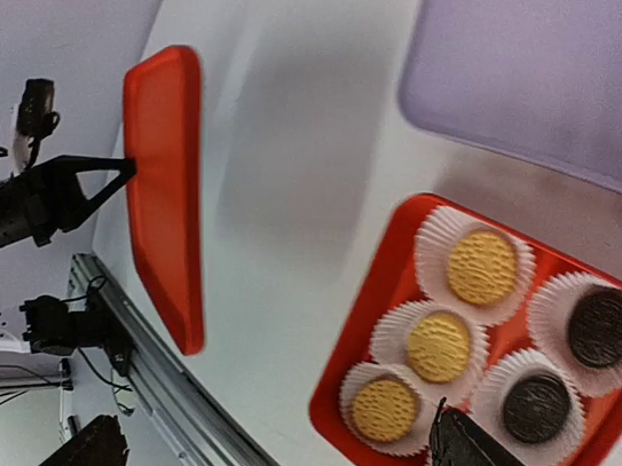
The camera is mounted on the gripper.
To set a block down between the dark cookie at column 536, row 405 and the yellow cookie at column 440, row 337 in the image, which side of the dark cookie at column 536, row 405 should it go on, left or right?
left
Reading the photo row by row from the bottom, which of the golden cookie at column 483, row 265 or the dark cookie at column 536, row 405 would you reach first?
the dark cookie
To set a cup at the far left of the pair in the image, next to which object should it go, the yellow cookie at column 440, row 337 or the dark cookie at column 536, row 405?
the yellow cookie
